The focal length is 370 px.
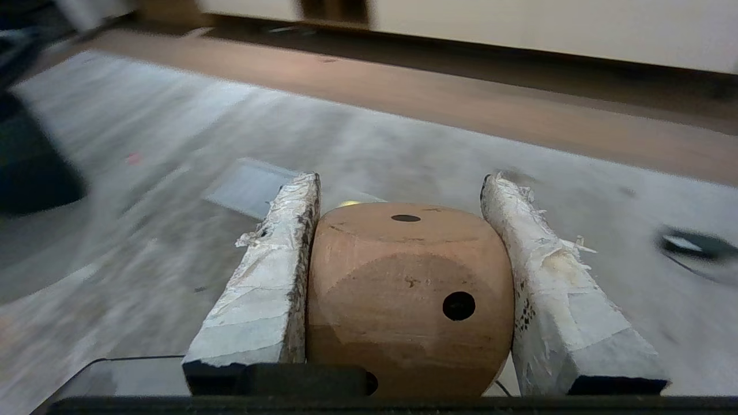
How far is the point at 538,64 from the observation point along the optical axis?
1.386 metres

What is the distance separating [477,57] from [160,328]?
141.1cm

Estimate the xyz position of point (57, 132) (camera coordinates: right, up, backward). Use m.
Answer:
(-1.205, 0.298, -1.421)

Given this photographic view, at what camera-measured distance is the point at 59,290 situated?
3.040 feet

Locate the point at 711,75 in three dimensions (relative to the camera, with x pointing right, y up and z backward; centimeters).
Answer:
(111.9, 43.7, -119.1)

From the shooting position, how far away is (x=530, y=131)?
114.1 centimetres

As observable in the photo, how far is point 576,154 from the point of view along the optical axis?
105.2 centimetres

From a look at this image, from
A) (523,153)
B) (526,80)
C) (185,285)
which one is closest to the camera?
(185,285)

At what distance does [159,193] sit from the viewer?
44.39 inches

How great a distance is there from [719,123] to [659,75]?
277 millimetres

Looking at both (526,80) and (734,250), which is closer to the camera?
(734,250)

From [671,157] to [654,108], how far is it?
236 millimetres

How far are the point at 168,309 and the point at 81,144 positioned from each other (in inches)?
35.97

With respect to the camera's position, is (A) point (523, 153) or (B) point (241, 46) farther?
(B) point (241, 46)

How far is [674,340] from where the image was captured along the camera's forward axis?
0.699m

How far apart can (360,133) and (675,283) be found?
90.9 cm

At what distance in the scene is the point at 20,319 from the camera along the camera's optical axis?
0.882 metres

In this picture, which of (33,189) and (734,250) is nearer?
(734,250)

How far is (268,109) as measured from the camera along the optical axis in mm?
1373

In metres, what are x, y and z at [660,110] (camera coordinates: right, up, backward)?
(0.914, 0.311, -1.143)

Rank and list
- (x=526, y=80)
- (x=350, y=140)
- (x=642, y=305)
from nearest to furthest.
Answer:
(x=642, y=305)
(x=350, y=140)
(x=526, y=80)

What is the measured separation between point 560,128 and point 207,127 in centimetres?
119.4

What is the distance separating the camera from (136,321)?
84.4 centimetres
